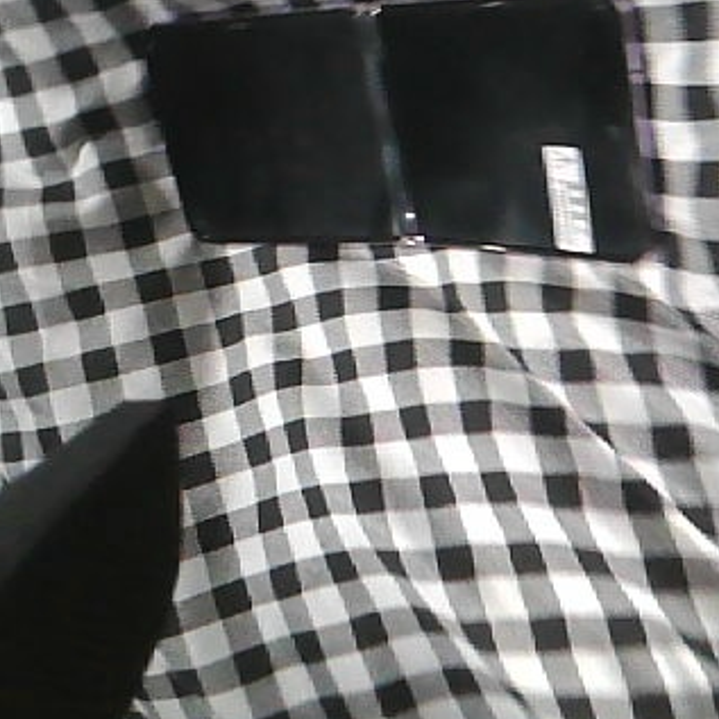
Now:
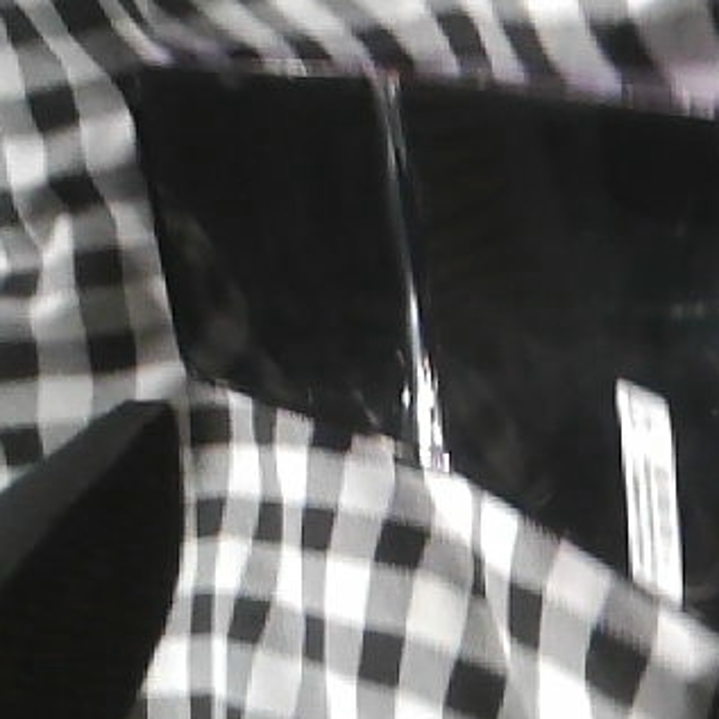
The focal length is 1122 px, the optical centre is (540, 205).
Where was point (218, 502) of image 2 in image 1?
[236, 317]
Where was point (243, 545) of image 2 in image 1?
[267, 336]
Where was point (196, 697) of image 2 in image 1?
[249, 438]
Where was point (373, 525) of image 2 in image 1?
[371, 291]
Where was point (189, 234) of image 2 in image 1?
[205, 138]
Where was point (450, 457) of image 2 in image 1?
[421, 234]
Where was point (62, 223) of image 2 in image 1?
[87, 147]
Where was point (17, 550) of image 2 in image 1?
on the gripper
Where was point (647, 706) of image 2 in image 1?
[581, 308]
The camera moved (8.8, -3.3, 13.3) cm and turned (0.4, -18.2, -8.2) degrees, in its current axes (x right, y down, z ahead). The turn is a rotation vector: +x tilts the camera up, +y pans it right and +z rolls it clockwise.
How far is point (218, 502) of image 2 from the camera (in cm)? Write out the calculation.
In image 1: (236, 317)
Lens distortion: small
Corrected for the turn = (236, 317) rotated by (-0.4, 18.2, 8.2) degrees = (585, 303)
Disparity in x = 585 − 218 = 367 px
Pixels from centre = 585 − 540 = 45 px
Depth = (focal length × move right − pixels from centre × move ahead) / disparity = (1122 × 8.8 − 45 × 13.3) / 367 = (9873.6 − 598.5) / 367 = 9275.1 / 367 = 25.3 cm
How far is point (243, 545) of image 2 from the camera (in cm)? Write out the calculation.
In image 1: (267, 336)
Lens distortion: small
Corrected for the turn = (267, 336) rotated by (-0.4, 18.2, 8.2) degrees = (612, 326)
Disparity in x = 612 − 243 = 369 px
Pixels from centre = 612 − 540 = 72 px
Depth = (focal length × move right − pixels from centre × move ahead) / disparity = (1122 × 8.8 − 72 × 13.3) / 369 = (9873.6 − 957.6) / 369 = 8916 / 369 = 24.2 cm
